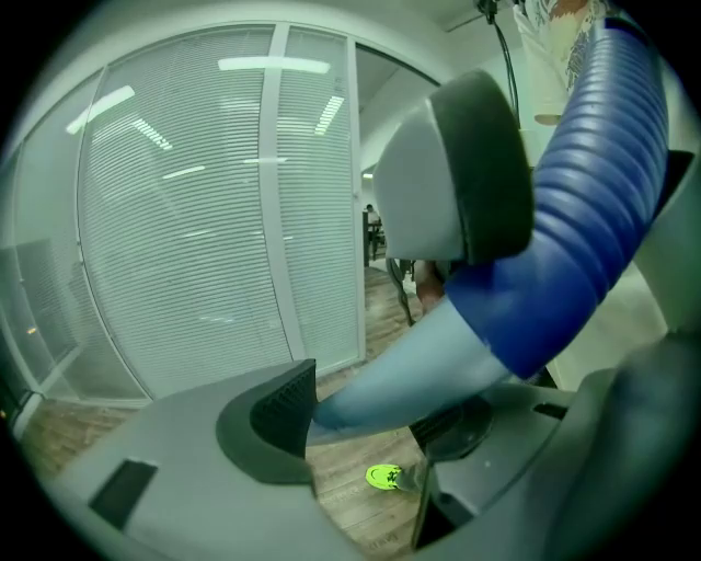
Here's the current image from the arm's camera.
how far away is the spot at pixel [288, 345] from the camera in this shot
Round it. 99 cm
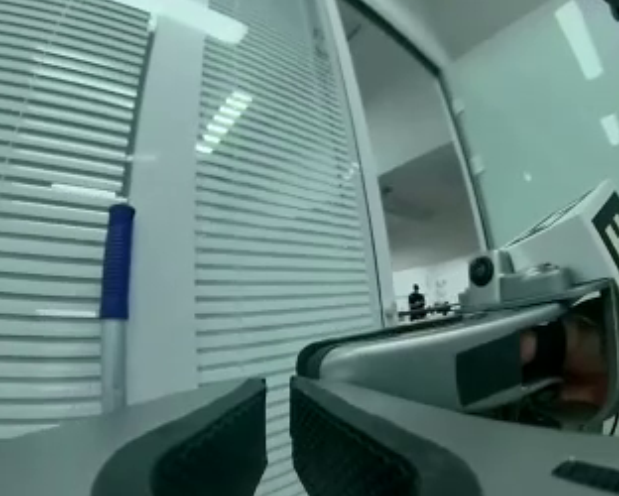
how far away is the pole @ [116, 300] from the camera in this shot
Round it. 29 cm
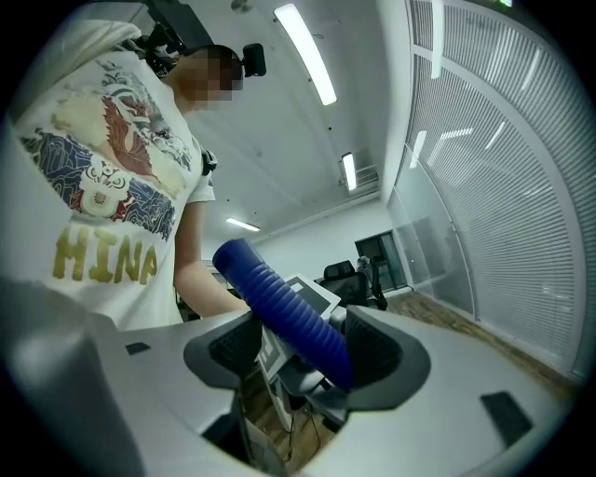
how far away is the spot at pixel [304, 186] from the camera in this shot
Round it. 412 cm
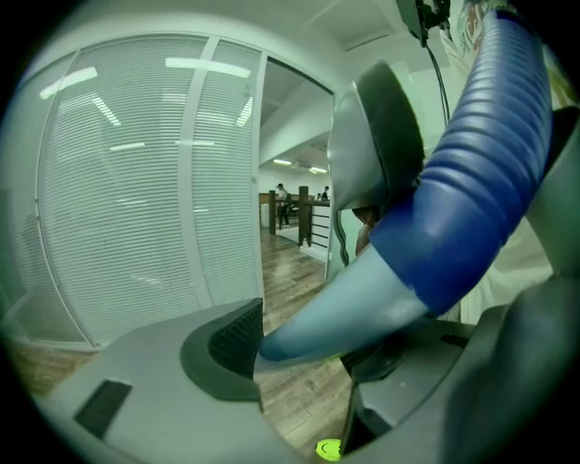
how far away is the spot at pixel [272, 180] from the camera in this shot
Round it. 453 cm
